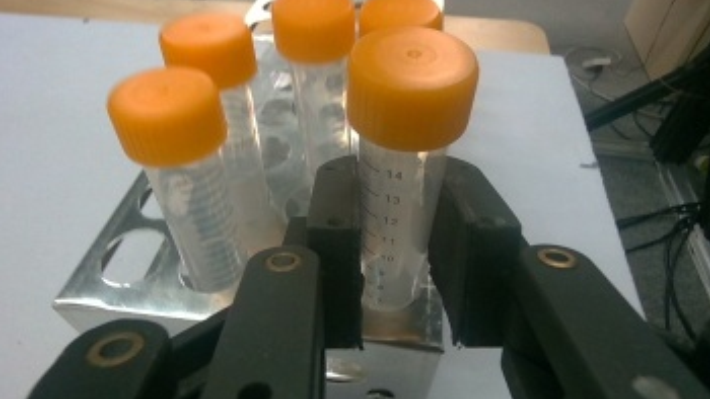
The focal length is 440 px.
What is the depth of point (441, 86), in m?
0.06
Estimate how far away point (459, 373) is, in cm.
17.5
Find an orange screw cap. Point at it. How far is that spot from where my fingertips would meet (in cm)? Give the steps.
Where the fingertips would meet: at (397, 224), depth ~ 11.2 cm
Orange screw cap: at (205, 39), depth ~ 9.7 cm
Forward = object depth - fingertip depth = 9.7 - 11.2 = -1.5 cm
Right of the fingertips ~ -4.3 cm
Down from the fingertips ~ -4.2 cm
Distance = sqrt(forward**2 + right**2 + down**2) = sqrt((-1.5)**2 + (-4.3)**2 + (-4.2)**2) = 6.2 cm
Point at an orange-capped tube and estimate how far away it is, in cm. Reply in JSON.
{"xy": [420, 96], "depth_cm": 6.0}
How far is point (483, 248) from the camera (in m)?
0.08
